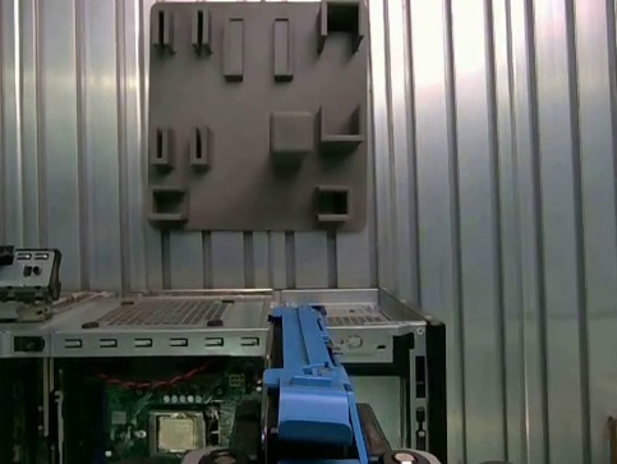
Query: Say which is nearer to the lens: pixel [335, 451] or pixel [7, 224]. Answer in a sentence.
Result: Comparing pixel [335, 451] and pixel [7, 224], the smaller distance from the camera belongs to pixel [335, 451].
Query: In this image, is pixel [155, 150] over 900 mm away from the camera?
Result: no
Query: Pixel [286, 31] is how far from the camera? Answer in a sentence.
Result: Pixel [286, 31] lies at roughly 464 mm from the camera.
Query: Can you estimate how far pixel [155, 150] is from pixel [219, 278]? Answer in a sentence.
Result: The distance separating pixel [219, 278] and pixel [155, 150] is roughly 134 mm.
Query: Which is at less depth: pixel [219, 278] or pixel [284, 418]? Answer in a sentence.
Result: Between pixel [219, 278] and pixel [284, 418], the lens is nearest to pixel [284, 418].
